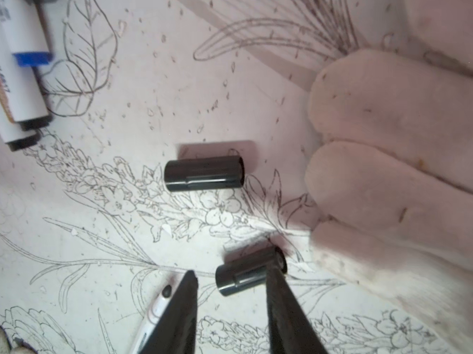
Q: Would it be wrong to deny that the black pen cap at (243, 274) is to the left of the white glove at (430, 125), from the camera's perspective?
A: yes
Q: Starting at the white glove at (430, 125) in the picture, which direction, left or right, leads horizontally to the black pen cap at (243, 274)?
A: left
